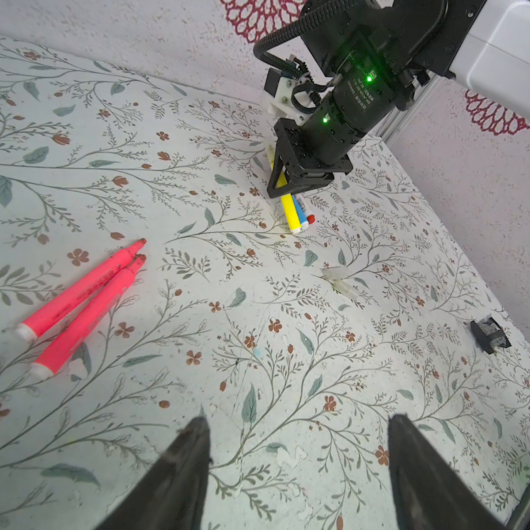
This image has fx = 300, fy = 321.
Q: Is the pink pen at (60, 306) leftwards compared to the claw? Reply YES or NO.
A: YES
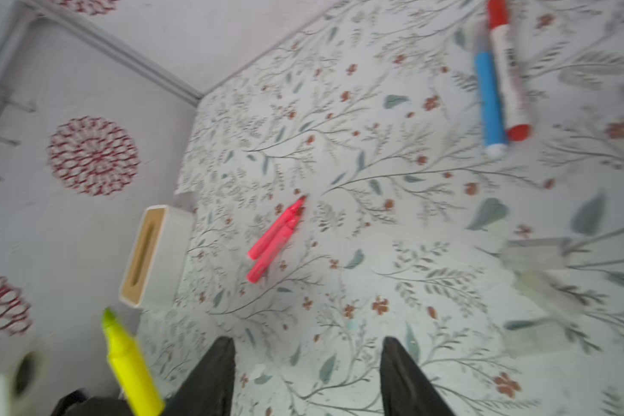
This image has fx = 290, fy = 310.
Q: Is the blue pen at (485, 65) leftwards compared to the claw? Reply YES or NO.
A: NO
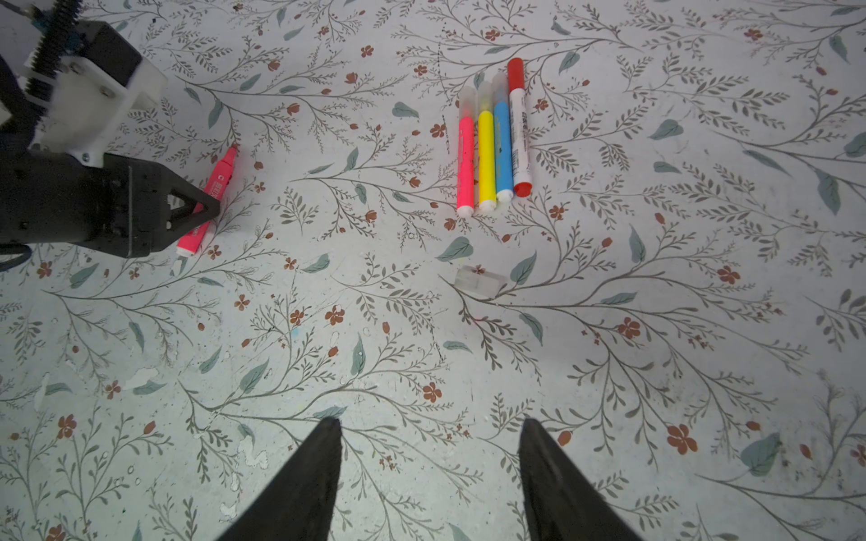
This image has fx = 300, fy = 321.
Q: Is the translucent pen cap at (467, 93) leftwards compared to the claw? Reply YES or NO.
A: NO
